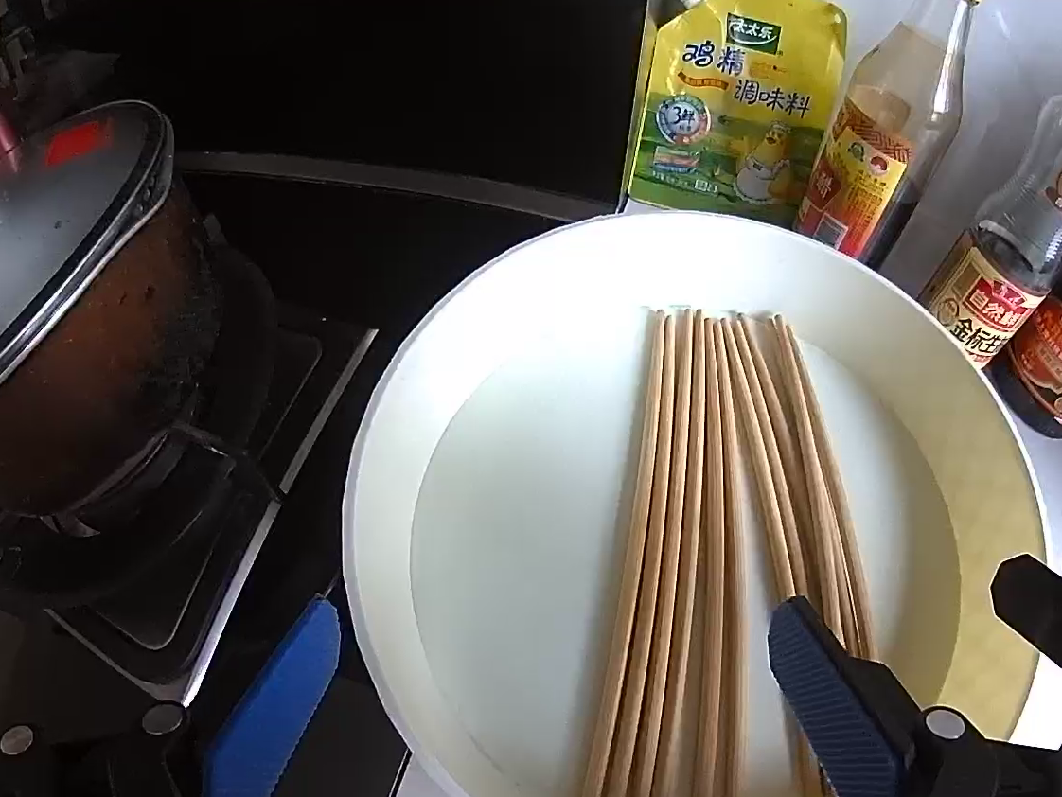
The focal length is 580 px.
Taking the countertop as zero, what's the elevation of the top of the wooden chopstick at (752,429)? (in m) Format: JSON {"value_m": 0.032}
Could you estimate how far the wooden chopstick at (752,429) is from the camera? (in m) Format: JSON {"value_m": 0.263}
